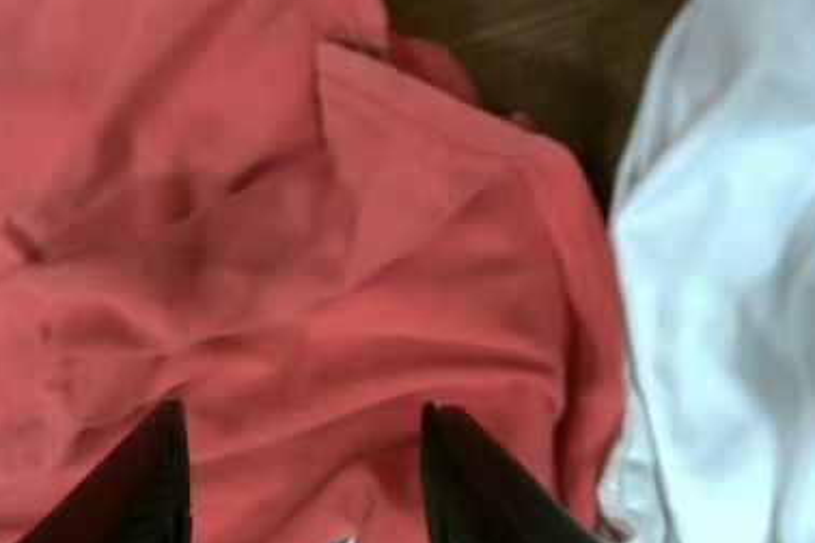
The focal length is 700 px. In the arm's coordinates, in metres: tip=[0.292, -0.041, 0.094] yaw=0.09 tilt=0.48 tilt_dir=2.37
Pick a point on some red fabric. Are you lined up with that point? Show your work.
Red fabric: pixel (48, 188)
Going straight down, the gripper lands at: (436, 293)
Offset right in the image ≈ -0.138 m
Offset up in the image ≈ 0.021 m
Image right, in the arm's axes = (cos(yaw), sin(yaw)) = (cos(0.09), sin(0.09)) = (0.996, 0.090)
Image up, in the arm's axes = (-sin(yaw), cos(yaw)) = (-0.090, 0.996)
Move = offset right × image right + offset up × image up = -0.138 × (0.996, 0.090) + 0.021 × (-0.090, 0.996) = (-0.139, 0.008) m
New position = tip + move = (0.292, -0.041) + (-0.139, 0.008) = (0.153, -0.033) m
Length of the move = √((-0.139)² + 0.008²) = 0.139 m
Lined up (within 0.02 m)? 0.139 ≥ 0.02, so no
